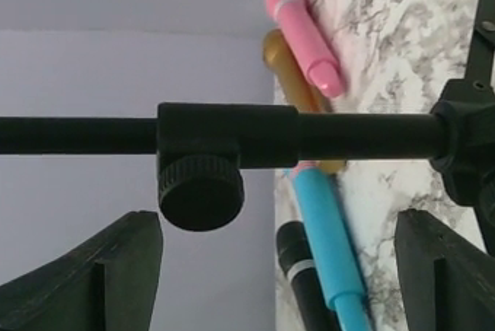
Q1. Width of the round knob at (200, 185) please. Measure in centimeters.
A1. 2.1cm

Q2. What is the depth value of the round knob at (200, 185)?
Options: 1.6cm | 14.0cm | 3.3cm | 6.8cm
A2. 14.0cm

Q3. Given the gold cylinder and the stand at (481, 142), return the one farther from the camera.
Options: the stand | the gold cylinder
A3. the gold cylinder

